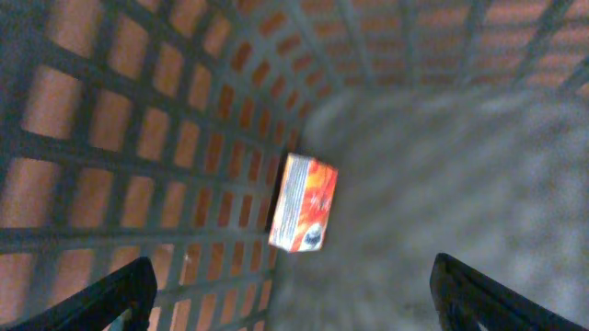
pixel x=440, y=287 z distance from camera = 9.0 centimeters.
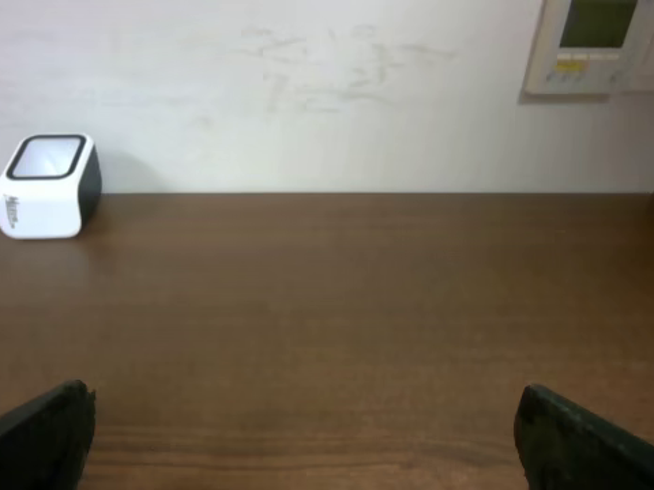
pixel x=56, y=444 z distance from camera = 7.9 centimeters.
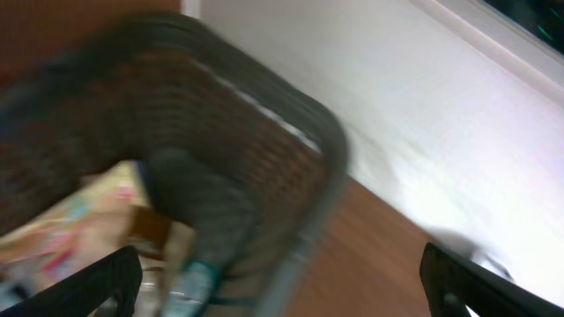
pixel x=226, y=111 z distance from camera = 40.3 centimeters.
